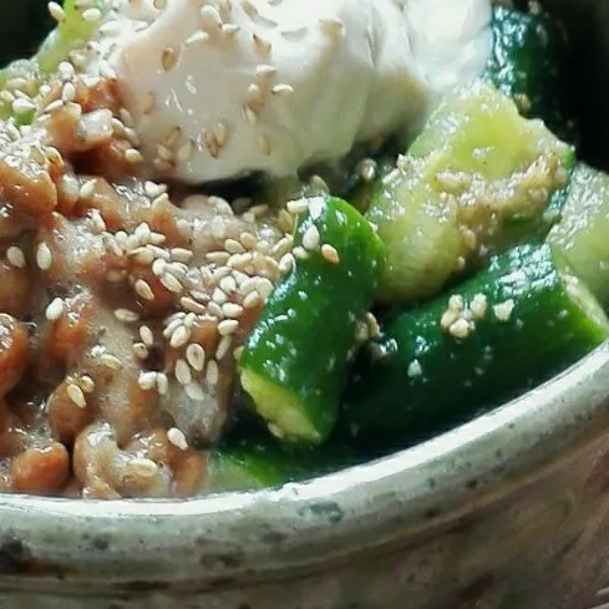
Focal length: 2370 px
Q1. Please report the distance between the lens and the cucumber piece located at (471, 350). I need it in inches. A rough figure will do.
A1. About 12 in from the camera.

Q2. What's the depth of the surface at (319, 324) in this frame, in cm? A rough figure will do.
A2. Roughly 30 cm.

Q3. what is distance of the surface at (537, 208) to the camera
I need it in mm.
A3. Depth: 323 mm.

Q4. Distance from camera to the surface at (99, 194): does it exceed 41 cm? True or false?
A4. False.

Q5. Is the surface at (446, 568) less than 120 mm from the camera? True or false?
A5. False.

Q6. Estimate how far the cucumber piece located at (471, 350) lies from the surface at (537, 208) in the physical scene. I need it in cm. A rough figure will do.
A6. ~3 cm

